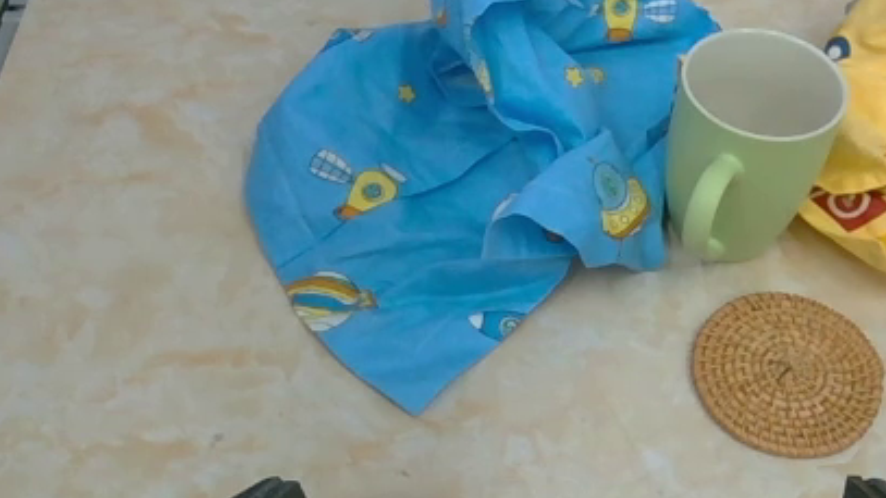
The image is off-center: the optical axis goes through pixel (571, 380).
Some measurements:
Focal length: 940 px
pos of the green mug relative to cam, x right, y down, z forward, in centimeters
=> (8.4, -10.9, 43.4)
